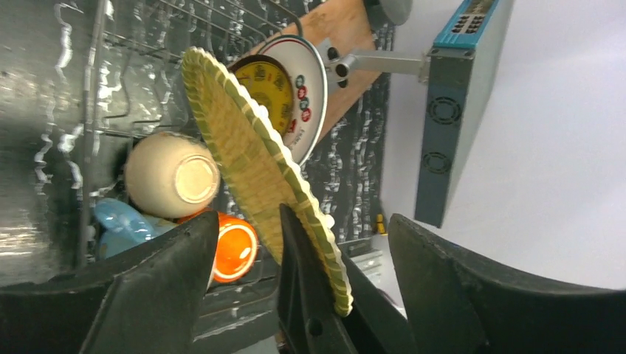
### Looking at a transparency of this image from the side where it reads correctly, is the blue mug @ (121,221) to the right or left?
Left

### Which half of the photo, left or right, would you crop off to keep the part of the white-and-tan bowl @ (173,177)?
Right

### As seen from the camera, a string stretched from the orange mug @ (235,251) to the gripper would run in which direction, left or right?
Right

